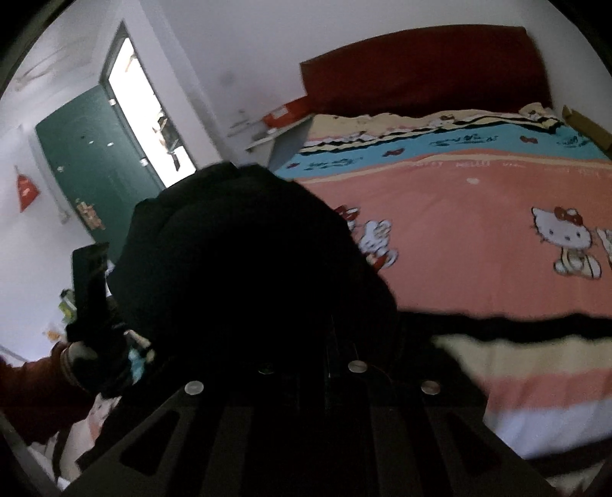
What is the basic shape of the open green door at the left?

Rectangular

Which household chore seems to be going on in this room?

Possibly handling or folding dark fabric

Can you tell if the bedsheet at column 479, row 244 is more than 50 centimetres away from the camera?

no

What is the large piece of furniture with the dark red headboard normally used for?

It is used for sleeping or resting on.

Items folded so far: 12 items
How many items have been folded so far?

12 items

